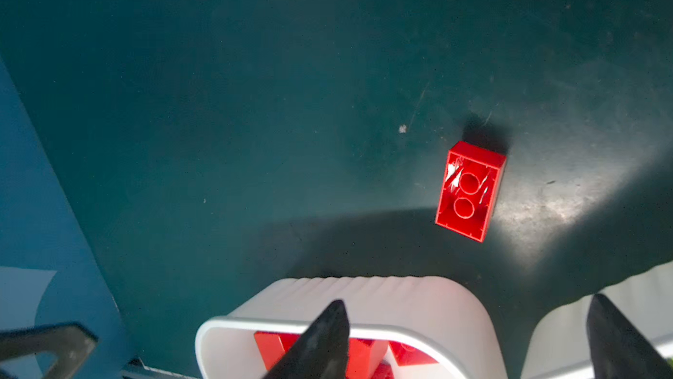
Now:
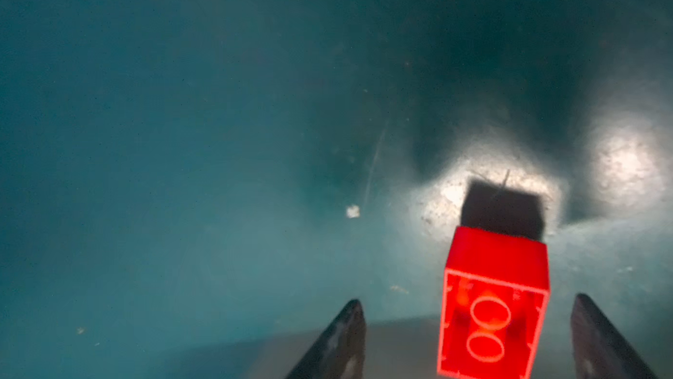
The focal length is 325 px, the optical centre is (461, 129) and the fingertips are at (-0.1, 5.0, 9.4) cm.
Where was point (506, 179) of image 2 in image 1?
[489, 116]
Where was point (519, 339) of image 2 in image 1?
[482, 203]
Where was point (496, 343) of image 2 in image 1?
[470, 205]
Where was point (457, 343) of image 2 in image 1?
[449, 203]
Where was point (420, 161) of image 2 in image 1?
[445, 101]
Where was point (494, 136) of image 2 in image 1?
[485, 90]
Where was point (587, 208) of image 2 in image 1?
[529, 138]
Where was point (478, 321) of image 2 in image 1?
[462, 189]
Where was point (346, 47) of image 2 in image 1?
[417, 34]
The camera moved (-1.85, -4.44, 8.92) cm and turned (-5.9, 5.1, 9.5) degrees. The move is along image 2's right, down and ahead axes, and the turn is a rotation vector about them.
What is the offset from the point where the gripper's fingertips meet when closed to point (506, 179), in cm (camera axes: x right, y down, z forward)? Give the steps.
Same point in image 1: (489, 116)
Lens distortion: small
Corrected for the turn = (489, 116) rotated by (5.9, -5.1, -9.5) degrees = (455, 80)
Disparity in y = 80 − 179 = -99 px
Pixels from centre = 80 − 129 = -49 px
Depth = (focal length × move down − pixels from centre × move ahead) / disparity = (325 × (-4.44) − (-49) × 8.92) / (-99) = (-1443 − (-437.08)) / (-99) = -1005.92 / (-99) = 10.2 cm
Right of the camera = (x − centre x) × depth / focal length = (506 − 461) × 10.2 / 325 = 1.4 cm
Down from the camera = (y − centre y) × depth / focal length = (179 − 129) × 10.2 / 325 = 1.6 cm
Offset = (right, down, depth) − fingertips = (1.4, 1.6, 10.2) − (-0.1, 5.0, 9.4) = (1.5, -3.4, 0.8) cm
If I closed now, would that point be between the fingertips? no
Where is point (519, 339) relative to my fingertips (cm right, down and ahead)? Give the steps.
Same point in image 1: (482, 203)
Lens distortion: small
Corrected for the turn = (482, 203) rotated by (5.9, -5.1, -9.5) degrees = (462, 166)
Disparity in y = 166 − 339 = -173 px
Pixels from centre = 166 − 129 = 37 px
Depth = (focal length × move down − pixels from centre × move ahead) / disparity = (325 × (-4.44) − 37 × 8.92) / (-173) = (-1443 − 330.04) / (-173) = -1773.04 / (-173) = 10.2 cm
Right of the camera ≈ 1.8 cm
Down from the camera ≈ 6.2 cm
Offset = (right, down, depth) − fingertips = (1.8, 6.2, 10.2) − (-0.1, 5.0, 9.4) = (1.9, 1.2, 0.8) cm
If I closed now, would that point be between the fingertips? maybe
